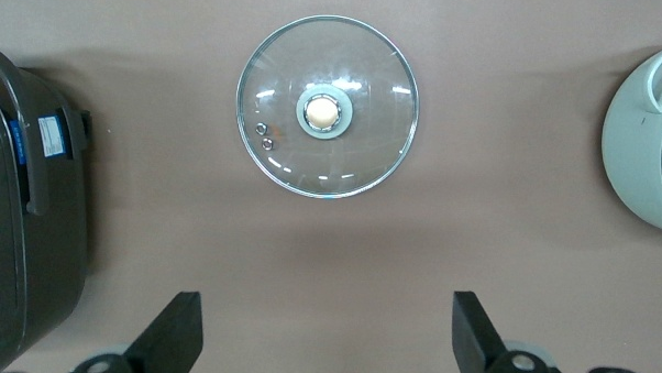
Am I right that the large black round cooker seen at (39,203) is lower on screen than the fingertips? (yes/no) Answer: no
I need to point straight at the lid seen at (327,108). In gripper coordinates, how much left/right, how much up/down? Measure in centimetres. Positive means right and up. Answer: -2.4, 6.9
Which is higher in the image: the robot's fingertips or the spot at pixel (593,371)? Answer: the robot's fingertips
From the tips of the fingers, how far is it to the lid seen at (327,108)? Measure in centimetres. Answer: 35.7
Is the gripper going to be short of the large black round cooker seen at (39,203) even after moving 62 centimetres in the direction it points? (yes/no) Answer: no
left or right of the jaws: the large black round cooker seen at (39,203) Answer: left
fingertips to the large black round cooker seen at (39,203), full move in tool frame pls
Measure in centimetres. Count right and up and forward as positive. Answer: -33.2, -3.1, 29.0
